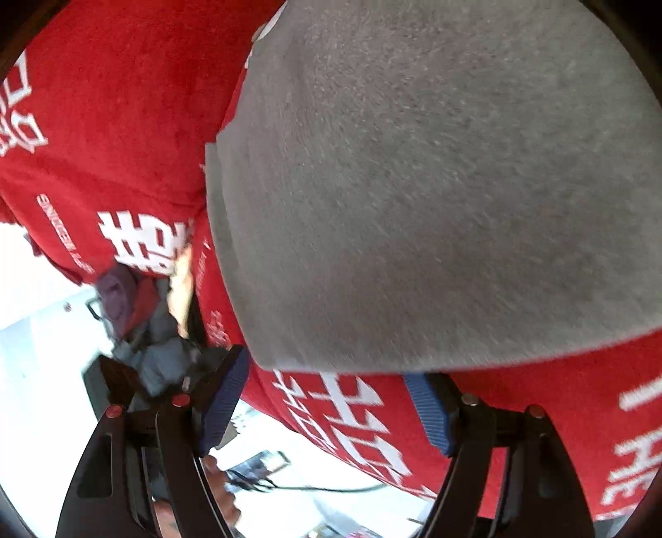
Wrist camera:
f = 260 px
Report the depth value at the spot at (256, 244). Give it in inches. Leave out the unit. 7.0
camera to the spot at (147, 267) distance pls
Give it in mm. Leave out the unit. 640
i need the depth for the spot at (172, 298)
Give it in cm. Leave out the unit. 67.7
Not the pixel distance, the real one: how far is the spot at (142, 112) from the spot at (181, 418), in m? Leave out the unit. 0.313
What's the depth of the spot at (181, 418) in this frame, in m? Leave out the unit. 0.065
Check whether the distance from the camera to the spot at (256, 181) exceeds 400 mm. no
